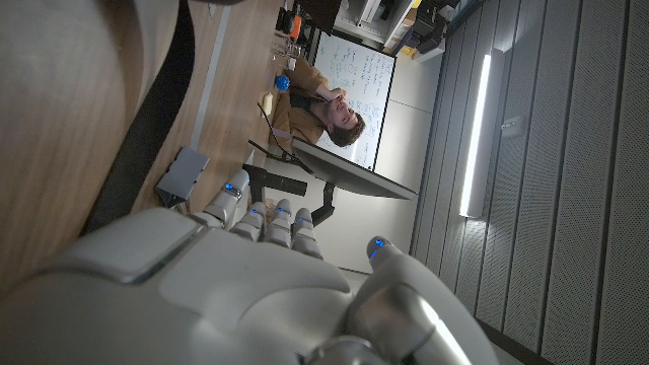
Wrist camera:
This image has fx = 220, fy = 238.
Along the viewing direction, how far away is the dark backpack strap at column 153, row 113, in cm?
14.4cm
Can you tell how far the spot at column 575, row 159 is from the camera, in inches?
46.0in
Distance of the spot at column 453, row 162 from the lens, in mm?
2035mm
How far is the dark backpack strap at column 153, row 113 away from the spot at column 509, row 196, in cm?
188.2cm
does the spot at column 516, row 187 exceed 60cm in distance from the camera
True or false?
true
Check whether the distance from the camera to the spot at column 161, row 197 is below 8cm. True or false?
false
